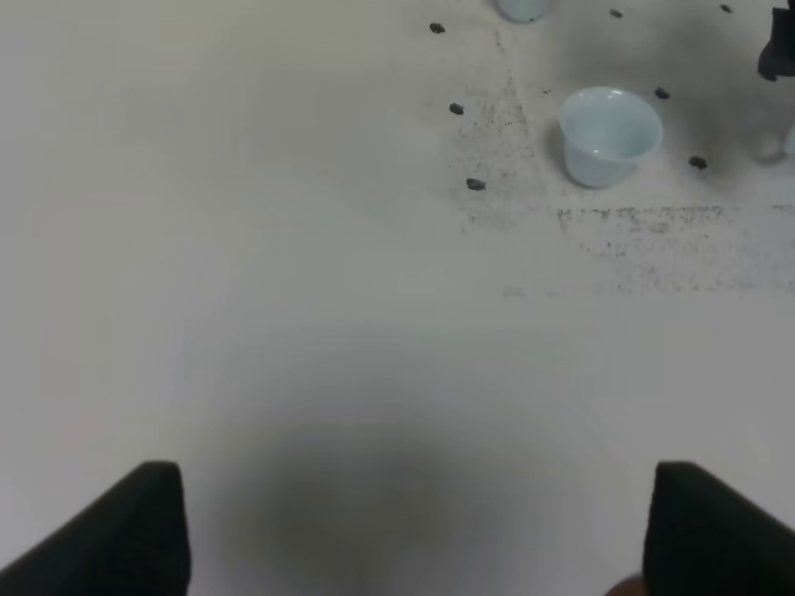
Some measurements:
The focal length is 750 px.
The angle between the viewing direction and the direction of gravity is 34 degrees.
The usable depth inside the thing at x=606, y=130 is 2.9 cm.
